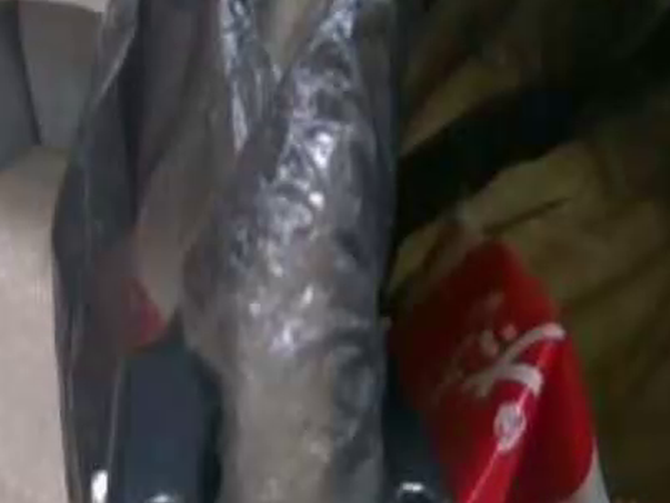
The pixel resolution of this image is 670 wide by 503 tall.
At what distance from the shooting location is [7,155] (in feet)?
3.22

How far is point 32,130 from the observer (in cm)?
99.3

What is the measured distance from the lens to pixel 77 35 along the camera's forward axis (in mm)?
911

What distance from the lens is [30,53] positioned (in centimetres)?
94.1
